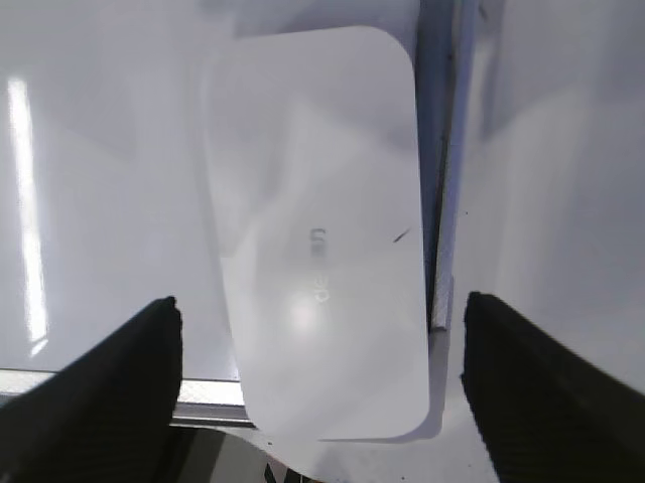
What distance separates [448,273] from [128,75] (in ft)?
0.453

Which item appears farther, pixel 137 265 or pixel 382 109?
pixel 137 265

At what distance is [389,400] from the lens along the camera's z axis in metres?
0.170

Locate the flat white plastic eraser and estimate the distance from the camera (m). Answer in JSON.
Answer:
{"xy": [317, 231], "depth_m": 0.155}

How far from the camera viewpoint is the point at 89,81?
180 mm

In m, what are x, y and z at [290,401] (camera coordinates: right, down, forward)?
(-0.012, 0.062, 0.172)

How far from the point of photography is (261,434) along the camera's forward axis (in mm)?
225

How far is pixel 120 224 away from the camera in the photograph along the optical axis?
19.4 centimetres

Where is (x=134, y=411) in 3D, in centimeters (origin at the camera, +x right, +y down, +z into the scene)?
(-3.5, 3.4, 9.1)

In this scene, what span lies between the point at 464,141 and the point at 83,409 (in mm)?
152

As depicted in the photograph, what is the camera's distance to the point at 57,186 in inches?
7.53

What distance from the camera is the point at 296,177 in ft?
0.503

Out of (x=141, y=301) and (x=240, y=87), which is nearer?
(x=240, y=87)

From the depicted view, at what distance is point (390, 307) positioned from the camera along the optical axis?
15.9 centimetres

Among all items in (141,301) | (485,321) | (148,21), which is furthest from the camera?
(141,301)

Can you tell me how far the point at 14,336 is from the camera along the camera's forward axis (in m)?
0.210

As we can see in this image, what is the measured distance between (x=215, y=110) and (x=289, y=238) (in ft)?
0.152

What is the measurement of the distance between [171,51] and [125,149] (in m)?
0.040
